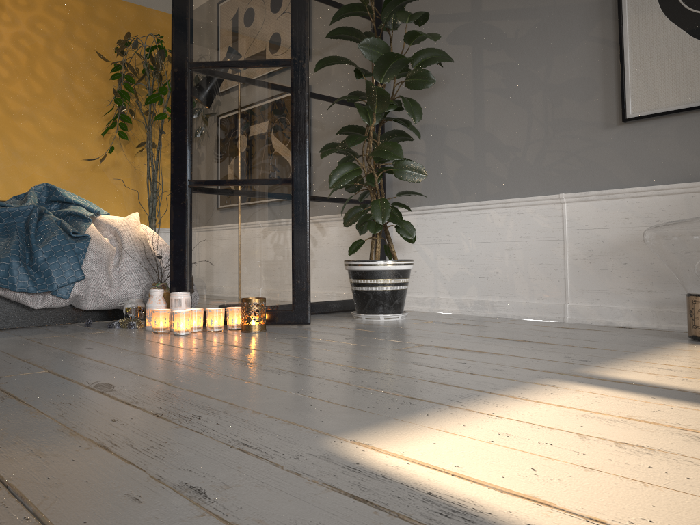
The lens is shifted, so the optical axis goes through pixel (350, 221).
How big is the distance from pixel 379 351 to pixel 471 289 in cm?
137

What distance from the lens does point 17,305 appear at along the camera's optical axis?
9.08 ft

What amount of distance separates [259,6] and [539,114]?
1441 millimetres

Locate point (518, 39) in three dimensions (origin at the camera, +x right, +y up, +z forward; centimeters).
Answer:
(86, 92, 307)

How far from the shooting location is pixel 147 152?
5.09 meters

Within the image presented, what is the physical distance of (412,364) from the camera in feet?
5.76

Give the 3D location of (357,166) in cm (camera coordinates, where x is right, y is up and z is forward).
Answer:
(3, 26, 288)

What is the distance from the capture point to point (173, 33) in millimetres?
2827

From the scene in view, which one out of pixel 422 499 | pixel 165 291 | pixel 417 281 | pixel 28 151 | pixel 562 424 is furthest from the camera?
pixel 28 151

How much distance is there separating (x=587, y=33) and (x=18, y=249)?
9.12 ft

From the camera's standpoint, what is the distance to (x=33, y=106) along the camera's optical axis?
486cm

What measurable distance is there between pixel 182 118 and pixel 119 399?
1.72 meters

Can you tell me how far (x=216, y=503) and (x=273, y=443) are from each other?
247 millimetres

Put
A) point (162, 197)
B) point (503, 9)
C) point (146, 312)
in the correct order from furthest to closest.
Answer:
1. point (162, 197)
2. point (503, 9)
3. point (146, 312)

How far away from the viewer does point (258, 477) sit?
0.86 meters

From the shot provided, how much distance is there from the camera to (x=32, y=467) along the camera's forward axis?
0.90 m

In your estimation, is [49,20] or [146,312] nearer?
[146,312]

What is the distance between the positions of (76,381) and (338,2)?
270 centimetres

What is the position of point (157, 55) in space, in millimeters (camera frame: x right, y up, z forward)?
(-1560, 1341, 4902)

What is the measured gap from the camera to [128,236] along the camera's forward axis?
10.2ft

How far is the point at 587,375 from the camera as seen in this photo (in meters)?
1.55

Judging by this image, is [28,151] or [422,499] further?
[28,151]

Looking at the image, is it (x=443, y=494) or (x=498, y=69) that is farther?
(x=498, y=69)
